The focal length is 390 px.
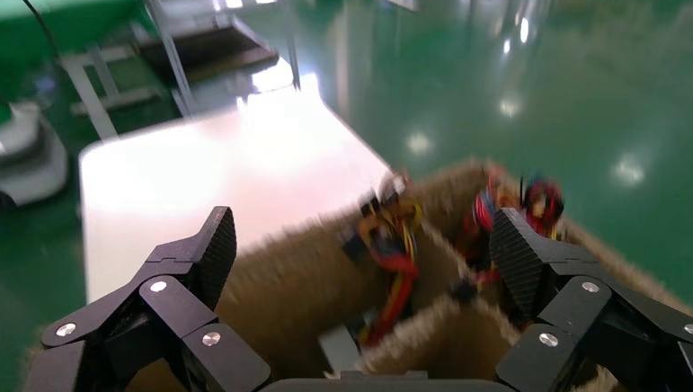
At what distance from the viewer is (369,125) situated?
2098 mm

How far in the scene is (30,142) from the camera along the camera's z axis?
155.2cm

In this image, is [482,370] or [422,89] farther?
[422,89]

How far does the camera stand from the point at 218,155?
0.873 meters

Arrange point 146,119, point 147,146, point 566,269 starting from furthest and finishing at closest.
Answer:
point 146,119, point 147,146, point 566,269

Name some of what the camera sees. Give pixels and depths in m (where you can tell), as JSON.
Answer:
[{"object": "power supply", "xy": [340, 346], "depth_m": 0.373}, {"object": "wires", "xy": [394, 253]}]

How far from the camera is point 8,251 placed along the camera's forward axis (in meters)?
1.513

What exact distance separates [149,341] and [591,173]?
201.6 centimetres

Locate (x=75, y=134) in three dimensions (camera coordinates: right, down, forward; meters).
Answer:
(-1.469, -0.334, 2.074)

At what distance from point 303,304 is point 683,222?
1.758 m

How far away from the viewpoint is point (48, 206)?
169.2cm

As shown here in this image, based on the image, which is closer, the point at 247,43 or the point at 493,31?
the point at 247,43

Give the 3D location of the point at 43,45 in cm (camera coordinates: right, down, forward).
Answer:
(-89.2, -44.3, 111.9)

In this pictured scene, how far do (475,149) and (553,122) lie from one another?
1.605 ft

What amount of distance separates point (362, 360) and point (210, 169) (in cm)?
66.0

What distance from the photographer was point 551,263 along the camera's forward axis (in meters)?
0.111

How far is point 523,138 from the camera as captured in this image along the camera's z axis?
1.960m

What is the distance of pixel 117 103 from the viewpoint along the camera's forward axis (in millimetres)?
2228
